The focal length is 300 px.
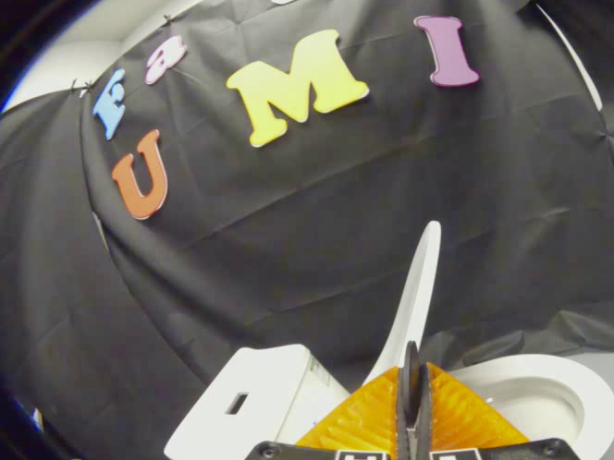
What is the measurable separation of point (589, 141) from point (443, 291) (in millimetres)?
783

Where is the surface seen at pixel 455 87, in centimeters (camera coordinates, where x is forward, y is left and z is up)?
(72.7, -39.9, 51.6)

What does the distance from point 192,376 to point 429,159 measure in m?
1.43

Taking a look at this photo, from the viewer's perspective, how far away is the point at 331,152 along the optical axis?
887 millimetres

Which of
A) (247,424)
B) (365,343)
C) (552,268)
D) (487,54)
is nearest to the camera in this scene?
(247,424)

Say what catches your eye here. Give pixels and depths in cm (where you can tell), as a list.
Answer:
- white tank [244, 414]: 37.9 cm
- white toilet lid [418, 285]

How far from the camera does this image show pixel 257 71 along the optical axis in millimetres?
861

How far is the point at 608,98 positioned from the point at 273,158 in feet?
3.49

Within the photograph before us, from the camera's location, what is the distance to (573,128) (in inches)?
22.61

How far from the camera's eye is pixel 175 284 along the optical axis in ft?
3.90

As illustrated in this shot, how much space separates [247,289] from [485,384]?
2.986ft

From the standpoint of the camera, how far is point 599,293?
2.065 ft

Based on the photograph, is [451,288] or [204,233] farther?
[204,233]

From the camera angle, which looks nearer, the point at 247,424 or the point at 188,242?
the point at 247,424

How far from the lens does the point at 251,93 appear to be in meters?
0.89

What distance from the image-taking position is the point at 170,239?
1145mm

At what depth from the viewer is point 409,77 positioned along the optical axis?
2.468 feet

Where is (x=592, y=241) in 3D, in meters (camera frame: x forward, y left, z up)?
(0.633, -0.901, -0.024)
